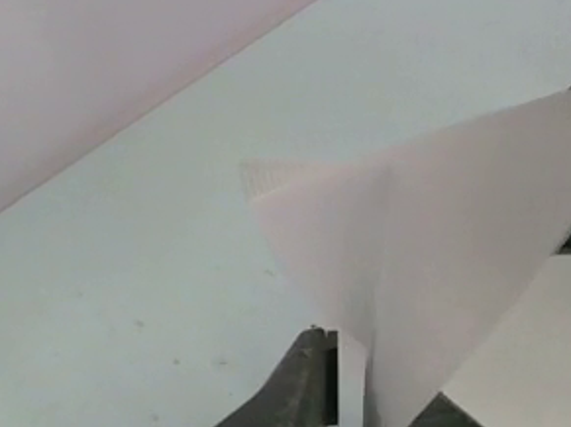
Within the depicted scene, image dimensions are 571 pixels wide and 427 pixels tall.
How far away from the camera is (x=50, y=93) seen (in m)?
0.707

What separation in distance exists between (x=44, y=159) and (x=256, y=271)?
0.240 meters

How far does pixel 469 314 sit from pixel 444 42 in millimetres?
699

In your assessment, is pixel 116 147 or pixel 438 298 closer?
pixel 438 298

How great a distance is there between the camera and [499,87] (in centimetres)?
73.3

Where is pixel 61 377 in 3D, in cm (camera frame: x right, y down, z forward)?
(-17.7, 13.1, 62.2)

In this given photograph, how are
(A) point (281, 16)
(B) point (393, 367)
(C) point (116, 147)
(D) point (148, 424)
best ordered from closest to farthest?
(B) point (393, 367), (D) point (148, 424), (C) point (116, 147), (A) point (281, 16)

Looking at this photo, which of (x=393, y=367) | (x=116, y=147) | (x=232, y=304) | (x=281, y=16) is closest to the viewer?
(x=393, y=367)

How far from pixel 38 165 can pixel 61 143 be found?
29 millimetres

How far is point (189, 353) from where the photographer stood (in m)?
0.615

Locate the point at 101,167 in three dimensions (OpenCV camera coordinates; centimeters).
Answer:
(-17.3, -4.3, 75.1)

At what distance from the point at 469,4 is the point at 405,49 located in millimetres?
95

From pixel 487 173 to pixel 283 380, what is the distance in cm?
5.1

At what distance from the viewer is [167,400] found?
0.594 metres

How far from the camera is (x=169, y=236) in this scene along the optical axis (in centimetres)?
68.9

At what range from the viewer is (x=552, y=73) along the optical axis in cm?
73.1

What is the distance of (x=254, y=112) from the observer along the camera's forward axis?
76.3 cm

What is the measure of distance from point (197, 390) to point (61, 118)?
295 millimetres

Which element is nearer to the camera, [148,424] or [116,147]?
[148,424]

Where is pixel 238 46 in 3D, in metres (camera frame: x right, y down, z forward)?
(-0.047, -0.174, 0.821)

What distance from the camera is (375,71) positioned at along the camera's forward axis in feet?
2.533

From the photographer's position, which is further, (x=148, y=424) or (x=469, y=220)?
(x=148, y=424)

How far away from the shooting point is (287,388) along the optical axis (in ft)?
0.369
